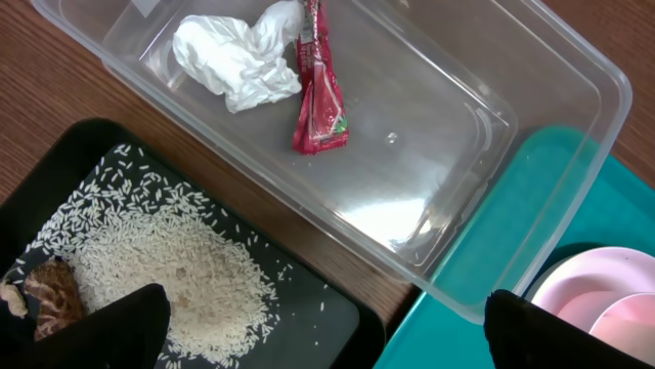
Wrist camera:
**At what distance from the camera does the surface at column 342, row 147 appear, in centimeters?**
28.5 cm

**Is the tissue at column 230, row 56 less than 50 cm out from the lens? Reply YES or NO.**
YES

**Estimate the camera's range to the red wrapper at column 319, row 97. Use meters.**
0.250 m

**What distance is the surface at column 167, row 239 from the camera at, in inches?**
10.3 in

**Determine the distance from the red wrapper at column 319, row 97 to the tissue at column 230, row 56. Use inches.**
2.7 in

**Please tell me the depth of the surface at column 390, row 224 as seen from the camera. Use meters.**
0.287 m

